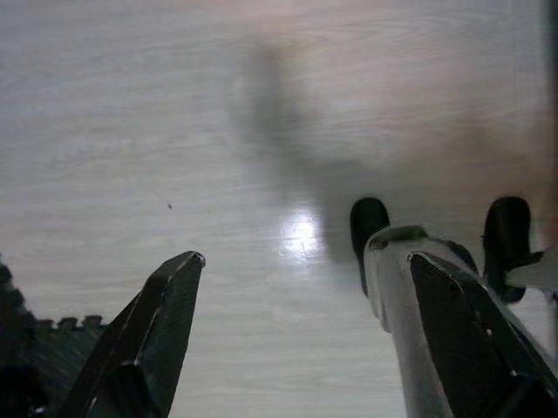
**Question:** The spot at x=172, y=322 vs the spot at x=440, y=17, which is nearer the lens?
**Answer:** The spot at x=172, y=322 is closer to the camera.

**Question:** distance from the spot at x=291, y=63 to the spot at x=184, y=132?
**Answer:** 216 millimetres

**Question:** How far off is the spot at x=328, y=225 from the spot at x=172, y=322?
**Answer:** Roughly 543 millimetres in a straight line.

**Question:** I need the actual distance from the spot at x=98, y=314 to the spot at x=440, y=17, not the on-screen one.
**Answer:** My estimate is 793 millimetres.

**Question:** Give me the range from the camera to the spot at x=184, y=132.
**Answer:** It's roughly 619 millimetres from the lens.

